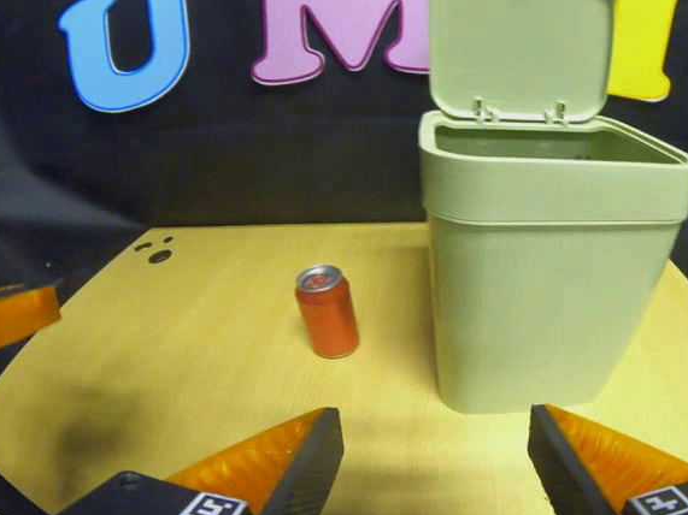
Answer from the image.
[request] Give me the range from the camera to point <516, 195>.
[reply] Around 20.8 centimeters.
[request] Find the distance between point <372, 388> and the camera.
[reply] Around 41.3 centimeters.
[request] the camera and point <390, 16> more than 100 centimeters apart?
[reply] No.
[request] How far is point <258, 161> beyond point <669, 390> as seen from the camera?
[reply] Around 38.3 centimeters.
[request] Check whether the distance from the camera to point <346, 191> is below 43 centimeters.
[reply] No.
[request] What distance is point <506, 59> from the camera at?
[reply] Around 31.0 centimeters.
